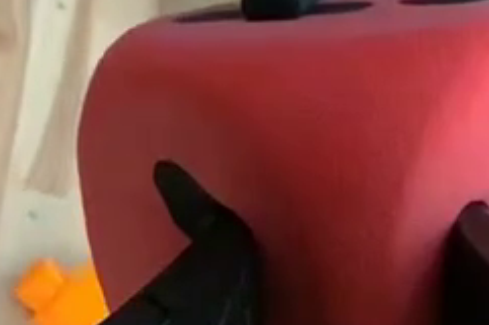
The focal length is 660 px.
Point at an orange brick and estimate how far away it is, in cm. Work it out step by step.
Pixel: (39, 287)
Edge pixels: (24, 303), (57, 264)
Size in the image = √((57 − 24)² + (303 − 264)²) = 51 px
True size ≈ 2.7 cm
Distance = focal length × true size ÷ size in the image = 660 × 2.7 ÷ 51 = 34.9 cm
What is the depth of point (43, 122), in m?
0.443
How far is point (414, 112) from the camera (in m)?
0.080
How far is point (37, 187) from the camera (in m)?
0.423
